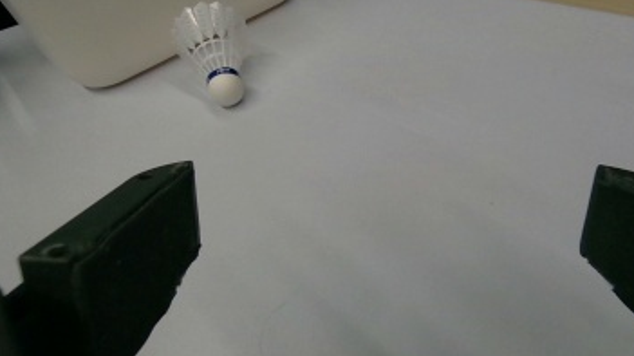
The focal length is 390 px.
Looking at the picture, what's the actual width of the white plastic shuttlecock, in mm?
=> 49 mm.
